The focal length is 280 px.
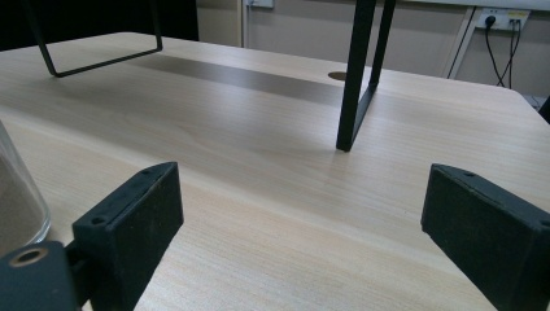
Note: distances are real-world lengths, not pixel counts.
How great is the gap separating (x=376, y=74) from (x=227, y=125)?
22.7 centimetres

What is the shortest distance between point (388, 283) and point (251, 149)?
136 millimetres

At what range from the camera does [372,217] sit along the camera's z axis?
0.565 feet

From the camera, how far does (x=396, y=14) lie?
1217mm

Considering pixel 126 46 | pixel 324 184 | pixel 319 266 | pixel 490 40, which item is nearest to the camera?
pixel 319 266

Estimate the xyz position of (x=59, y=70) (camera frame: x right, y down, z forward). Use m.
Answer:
(-0.282, -0.111, 0.366)

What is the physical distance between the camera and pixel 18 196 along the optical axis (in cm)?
13.4

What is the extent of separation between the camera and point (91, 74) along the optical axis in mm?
364

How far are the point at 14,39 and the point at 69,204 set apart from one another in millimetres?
1212

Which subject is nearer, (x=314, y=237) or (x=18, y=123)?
(x=314, y=237)

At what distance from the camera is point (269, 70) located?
40.5 centimetres

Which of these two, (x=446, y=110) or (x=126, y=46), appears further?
(x=126, y=46)

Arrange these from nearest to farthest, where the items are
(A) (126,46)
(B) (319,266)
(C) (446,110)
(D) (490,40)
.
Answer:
(B) (319,266) < (C) (446,110) < (A) (126,46) < (D) (490,40)

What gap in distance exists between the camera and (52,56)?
1.382 feet

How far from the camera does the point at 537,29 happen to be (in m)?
1.05

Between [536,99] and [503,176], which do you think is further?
[536,99]

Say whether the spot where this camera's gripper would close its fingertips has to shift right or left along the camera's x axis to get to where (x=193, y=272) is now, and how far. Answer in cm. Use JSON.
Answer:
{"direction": "left", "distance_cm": 4.7}

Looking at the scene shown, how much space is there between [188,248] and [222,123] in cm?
14.2

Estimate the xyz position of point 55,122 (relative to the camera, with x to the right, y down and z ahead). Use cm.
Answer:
(-19.7, -3.0, 25.1)

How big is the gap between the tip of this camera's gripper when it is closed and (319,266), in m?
0.06

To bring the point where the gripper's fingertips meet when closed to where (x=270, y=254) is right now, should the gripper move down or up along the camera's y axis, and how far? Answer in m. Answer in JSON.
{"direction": "down", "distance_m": 0.045}

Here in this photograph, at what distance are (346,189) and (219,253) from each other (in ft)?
0.31

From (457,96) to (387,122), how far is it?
16.5cm

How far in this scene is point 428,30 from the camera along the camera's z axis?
1191 mm

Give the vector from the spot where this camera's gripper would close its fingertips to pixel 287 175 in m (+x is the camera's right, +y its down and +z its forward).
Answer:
(0.000, 0.008, 0.089)

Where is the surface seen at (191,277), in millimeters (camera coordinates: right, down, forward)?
(-39, 57, 131)

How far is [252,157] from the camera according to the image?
219 millimetres
